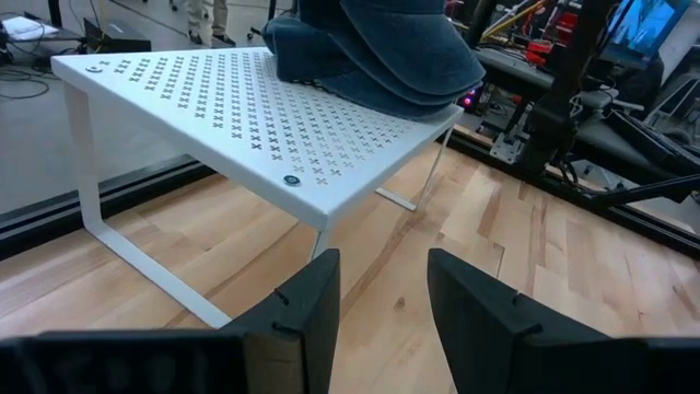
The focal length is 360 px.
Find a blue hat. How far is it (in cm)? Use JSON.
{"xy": [312, 60], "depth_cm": 31.9}
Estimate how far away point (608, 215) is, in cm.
64.6
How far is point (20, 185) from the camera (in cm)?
140.5
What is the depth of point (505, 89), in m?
1.009
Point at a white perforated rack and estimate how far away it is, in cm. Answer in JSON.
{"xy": [312, 149], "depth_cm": 22.8}
